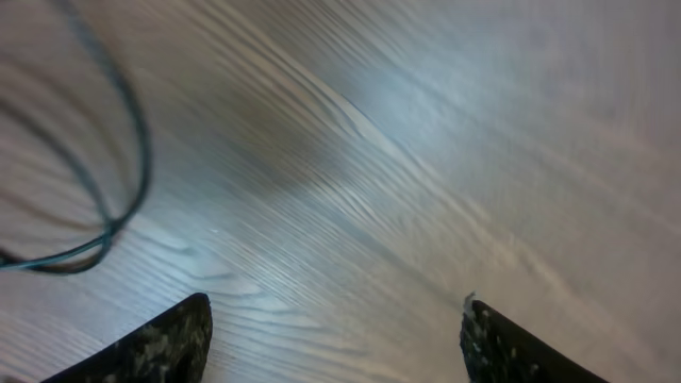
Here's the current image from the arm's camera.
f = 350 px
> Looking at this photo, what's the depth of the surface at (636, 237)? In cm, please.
30.2 cm
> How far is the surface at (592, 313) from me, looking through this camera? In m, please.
0.324 m
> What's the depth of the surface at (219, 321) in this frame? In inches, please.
11.5 in
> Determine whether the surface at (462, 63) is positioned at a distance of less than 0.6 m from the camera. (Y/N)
Y
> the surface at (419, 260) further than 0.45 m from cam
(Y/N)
N
